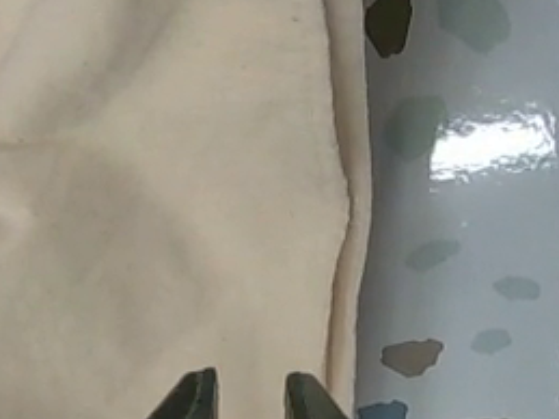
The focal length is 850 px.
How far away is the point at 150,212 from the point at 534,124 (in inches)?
3.97

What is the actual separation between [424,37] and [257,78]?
4.4 centimetres

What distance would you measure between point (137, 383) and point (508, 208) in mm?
115

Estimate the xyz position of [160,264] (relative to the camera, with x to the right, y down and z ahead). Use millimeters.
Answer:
(-33, 15, 234)

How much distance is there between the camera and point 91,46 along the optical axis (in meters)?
0.200

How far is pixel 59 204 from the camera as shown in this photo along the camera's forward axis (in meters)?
0.234

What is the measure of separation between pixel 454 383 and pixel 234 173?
0.293 ft

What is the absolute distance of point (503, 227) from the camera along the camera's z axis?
216mm

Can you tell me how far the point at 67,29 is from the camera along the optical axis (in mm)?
200

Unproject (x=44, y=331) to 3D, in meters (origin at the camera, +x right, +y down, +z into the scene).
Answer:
(-0.069, 0.036, 0.246)

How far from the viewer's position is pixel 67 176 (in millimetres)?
231

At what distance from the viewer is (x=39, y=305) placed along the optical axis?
243 millimetres

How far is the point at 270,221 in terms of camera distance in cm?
21.4

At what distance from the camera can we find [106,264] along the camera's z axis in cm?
23.8

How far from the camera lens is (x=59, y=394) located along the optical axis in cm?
24.9

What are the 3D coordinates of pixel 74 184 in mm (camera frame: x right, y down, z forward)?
(-56, -7, 232)

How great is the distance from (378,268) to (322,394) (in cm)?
11.5
